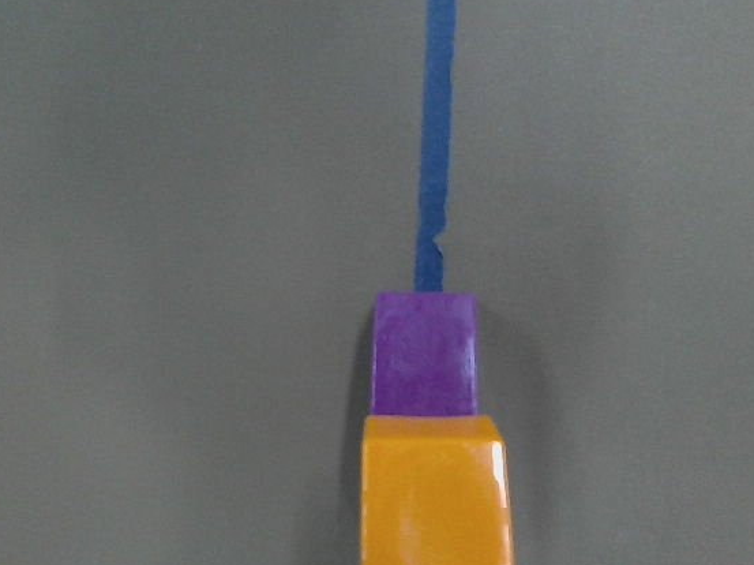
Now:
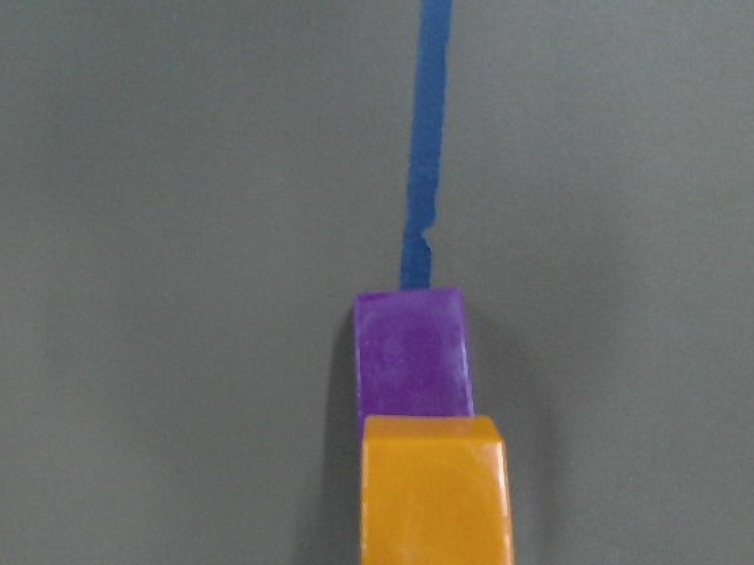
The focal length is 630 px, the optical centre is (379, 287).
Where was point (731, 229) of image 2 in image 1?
[724, 226]
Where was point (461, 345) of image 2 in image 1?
[469, 346]
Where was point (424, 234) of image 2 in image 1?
[436, 239]
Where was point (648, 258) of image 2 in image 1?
[646, 255]
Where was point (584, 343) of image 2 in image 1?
[588, 336]
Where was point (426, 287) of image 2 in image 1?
[438, 289]
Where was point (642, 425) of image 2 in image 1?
[646, 412]
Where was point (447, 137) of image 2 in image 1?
[454, 148]
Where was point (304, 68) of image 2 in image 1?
[320, 90]
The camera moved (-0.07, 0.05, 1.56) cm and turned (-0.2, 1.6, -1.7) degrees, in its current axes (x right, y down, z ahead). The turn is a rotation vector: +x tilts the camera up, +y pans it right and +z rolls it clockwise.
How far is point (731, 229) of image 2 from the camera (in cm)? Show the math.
Match in image 1: (724, 226)
Lens distortion: small
Corrected for the turn = (724, 226) rotated by (0.2, -1.6, 1.7) degrees = (703, 235)
Disparity in x = 703 - 731 = -28 px
Pixels from centre = 703 - 379 = 324 px
Depth = (focal length * move right - pixels from centre * move ahead) / disparity = (630 * (-0.07) - 324 * 1.56) / (-28) = (-44.1 - 505.44) / (-28) = -549.54 / (-28) = 19.6 cm
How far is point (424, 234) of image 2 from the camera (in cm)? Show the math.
Match in image 1: (436, 239)
Lens distortion: small
Corrected for the turn = (436, 239) rotated by (0.2, -1.6, 1.7) degrees = (420, 238)
Disparity in x = 420 - 424 = -4 px, too small to triangulate
Depth ≈ 20.2 cm
